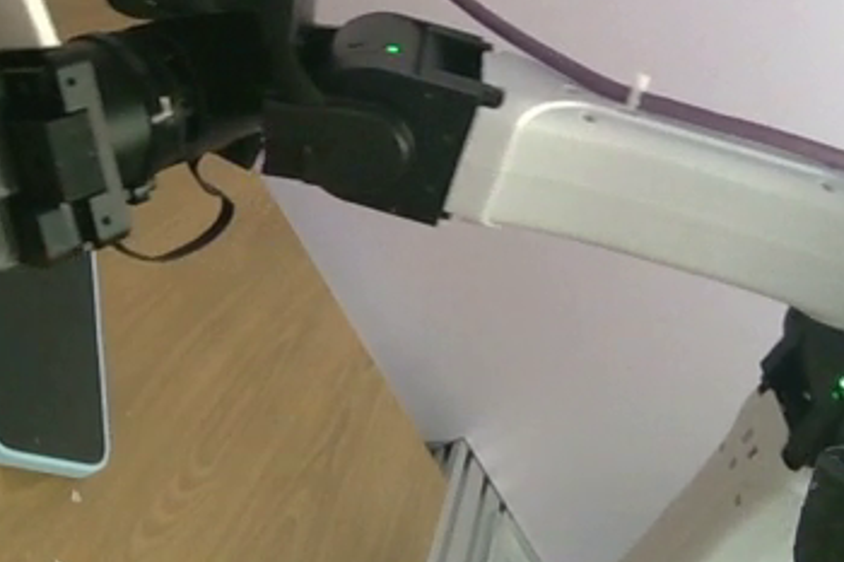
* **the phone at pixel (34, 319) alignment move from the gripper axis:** Left 15 centimeters / down 19 centimeters.
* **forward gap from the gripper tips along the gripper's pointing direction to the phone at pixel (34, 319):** 31 centimeters.
